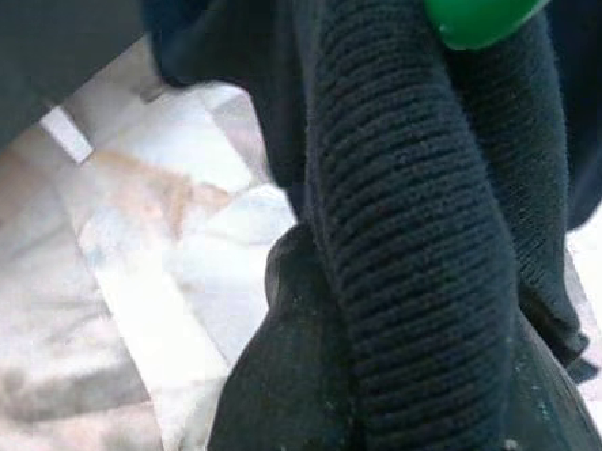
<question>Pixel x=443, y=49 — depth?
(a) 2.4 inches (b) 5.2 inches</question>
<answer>(a) 2.4 inches</answer>
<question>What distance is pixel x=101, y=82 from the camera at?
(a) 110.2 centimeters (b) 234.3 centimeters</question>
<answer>(a) 110.2 centimeters</answer>
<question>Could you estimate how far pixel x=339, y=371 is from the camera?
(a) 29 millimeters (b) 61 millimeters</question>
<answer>(b) 61 millimeters</answer>
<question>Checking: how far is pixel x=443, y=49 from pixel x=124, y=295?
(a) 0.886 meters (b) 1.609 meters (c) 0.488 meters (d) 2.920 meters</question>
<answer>(a) 0.886 meters</answer>
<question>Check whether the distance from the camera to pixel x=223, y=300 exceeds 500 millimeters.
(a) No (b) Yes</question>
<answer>(b) Yes</answer>
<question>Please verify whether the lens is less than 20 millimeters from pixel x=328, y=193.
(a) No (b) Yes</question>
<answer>(a) No</answer>
